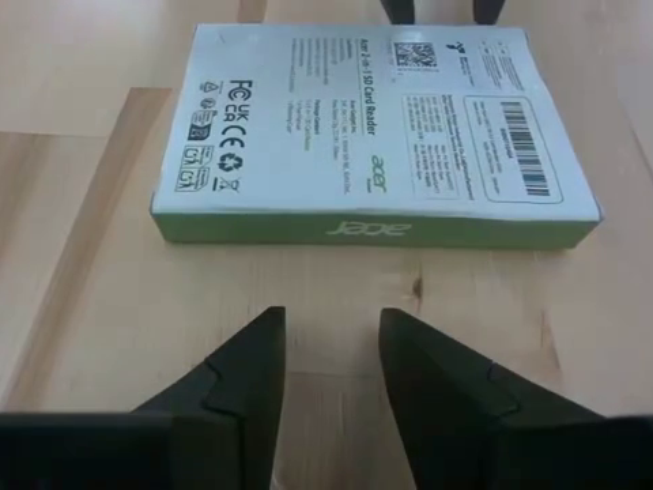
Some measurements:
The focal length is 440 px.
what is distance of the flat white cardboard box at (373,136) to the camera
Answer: approximately 120 millimetres
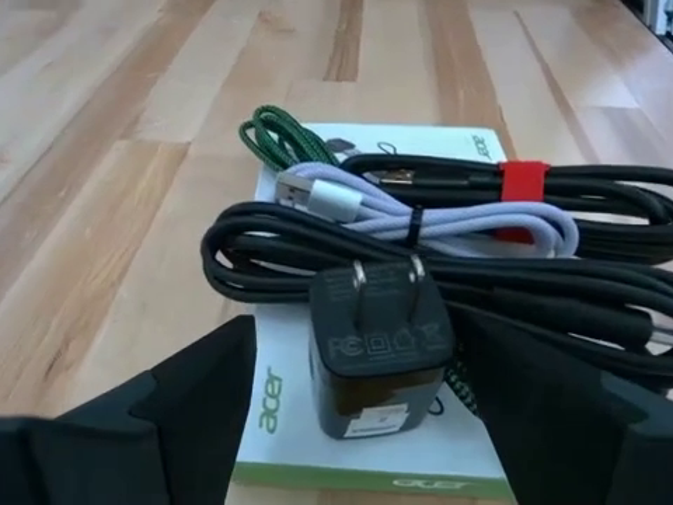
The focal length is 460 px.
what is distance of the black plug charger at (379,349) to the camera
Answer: approximately 102 millimetres
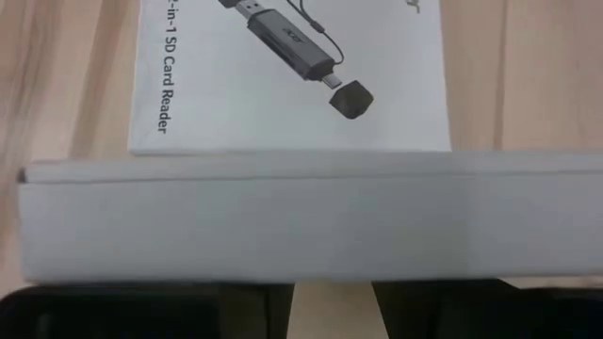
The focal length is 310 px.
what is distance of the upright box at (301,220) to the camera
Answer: approximately 49 millimetres
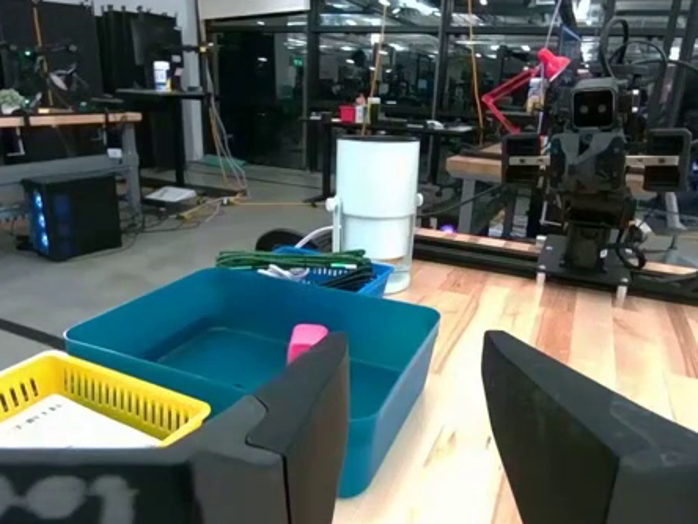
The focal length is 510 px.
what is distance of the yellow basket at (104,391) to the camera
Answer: approximately 360 millimetres
